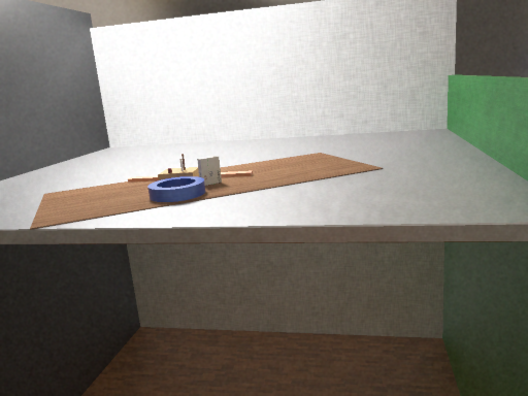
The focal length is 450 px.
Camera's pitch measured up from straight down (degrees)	75
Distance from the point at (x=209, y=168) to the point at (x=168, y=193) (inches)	5
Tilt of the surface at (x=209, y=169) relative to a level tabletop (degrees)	90
